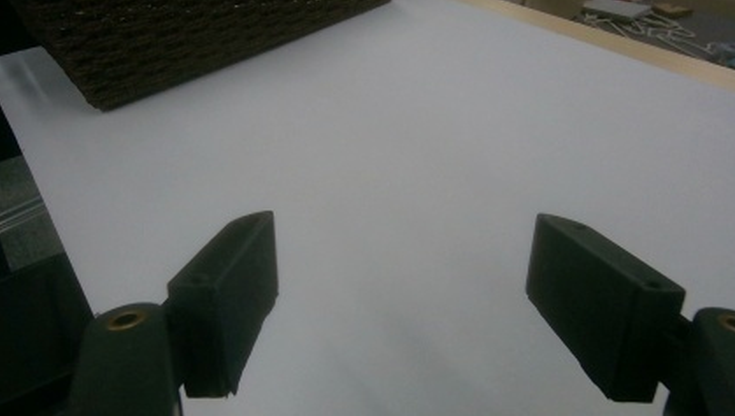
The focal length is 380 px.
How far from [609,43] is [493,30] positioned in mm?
144

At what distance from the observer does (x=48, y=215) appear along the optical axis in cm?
26.5

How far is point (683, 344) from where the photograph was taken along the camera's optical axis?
0.215ft

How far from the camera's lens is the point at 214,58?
379 mm

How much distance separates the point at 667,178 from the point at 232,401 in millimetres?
314

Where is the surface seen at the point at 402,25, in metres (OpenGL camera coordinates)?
(0.042, 0.216, -0.451)

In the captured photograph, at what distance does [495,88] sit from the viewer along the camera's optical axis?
1.163ft

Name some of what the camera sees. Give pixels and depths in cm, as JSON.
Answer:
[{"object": "basket", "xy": [172, 37], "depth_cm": 34.5}]

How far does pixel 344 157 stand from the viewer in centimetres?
29.5

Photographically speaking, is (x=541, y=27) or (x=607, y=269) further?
(x=541, y=27)

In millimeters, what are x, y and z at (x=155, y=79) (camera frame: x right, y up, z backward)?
(-198, 119, -353)

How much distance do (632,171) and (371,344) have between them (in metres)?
0.229

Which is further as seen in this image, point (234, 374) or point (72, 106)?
point (72, 106)

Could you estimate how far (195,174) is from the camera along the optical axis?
28.6cm

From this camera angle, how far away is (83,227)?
25.3 centimetres

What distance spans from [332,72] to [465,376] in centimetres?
30.4

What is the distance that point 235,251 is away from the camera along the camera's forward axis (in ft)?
0.258

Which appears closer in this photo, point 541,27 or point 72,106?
point 72,106
